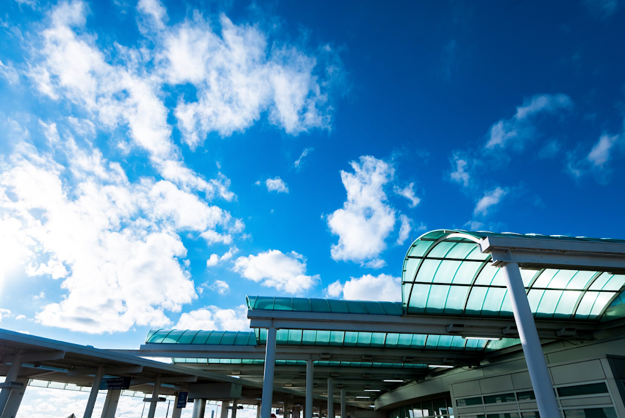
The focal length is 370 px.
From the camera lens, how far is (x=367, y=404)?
7200 cm

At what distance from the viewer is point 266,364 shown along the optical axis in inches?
858

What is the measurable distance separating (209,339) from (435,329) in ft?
59.3

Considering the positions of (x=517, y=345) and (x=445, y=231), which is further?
(x=517, y=345)

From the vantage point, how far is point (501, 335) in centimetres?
2300

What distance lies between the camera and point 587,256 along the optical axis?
1429 cm

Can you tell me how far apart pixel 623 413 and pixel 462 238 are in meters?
9.46

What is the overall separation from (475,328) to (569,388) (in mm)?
5439

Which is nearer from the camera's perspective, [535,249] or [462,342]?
[535,249]

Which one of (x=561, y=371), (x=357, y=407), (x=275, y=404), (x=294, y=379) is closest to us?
(x=561, y=371)

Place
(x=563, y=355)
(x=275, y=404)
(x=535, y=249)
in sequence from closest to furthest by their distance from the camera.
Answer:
(x=535, y=249), (x=563, y=355), (x=275, y=404)

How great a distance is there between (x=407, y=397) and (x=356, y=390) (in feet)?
38.6

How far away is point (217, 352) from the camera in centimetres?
2962

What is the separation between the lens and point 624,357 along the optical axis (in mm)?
16922

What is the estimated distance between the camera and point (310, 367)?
93.7 feet

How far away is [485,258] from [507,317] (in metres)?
6.42

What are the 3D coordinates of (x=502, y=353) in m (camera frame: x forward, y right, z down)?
(28.66, 14.74, 11.18)

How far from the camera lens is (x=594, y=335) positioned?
77.0 ft

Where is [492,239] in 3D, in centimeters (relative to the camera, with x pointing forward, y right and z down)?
(1373, 669, 114)

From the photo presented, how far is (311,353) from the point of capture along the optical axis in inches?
1134

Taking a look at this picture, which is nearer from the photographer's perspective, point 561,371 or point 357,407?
point 561,371

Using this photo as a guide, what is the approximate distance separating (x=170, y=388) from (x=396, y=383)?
1070 inches

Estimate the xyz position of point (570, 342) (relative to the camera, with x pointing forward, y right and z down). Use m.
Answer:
(24.86, 17.32, 8.99)
